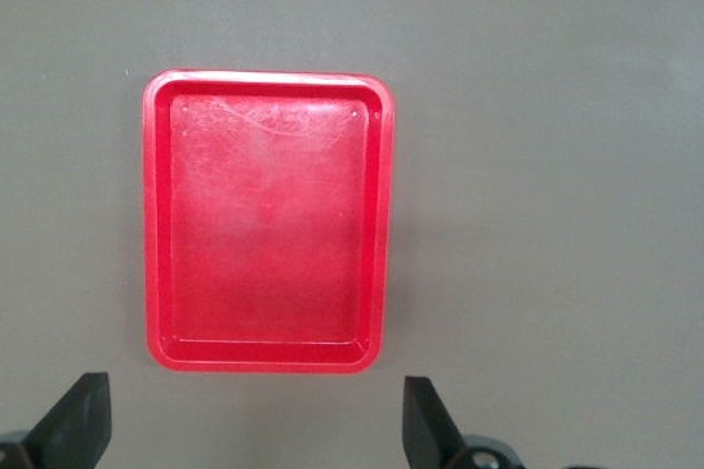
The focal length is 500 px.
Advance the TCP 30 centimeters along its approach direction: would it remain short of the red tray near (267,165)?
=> Yes.
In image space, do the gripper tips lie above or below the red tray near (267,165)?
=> Below.
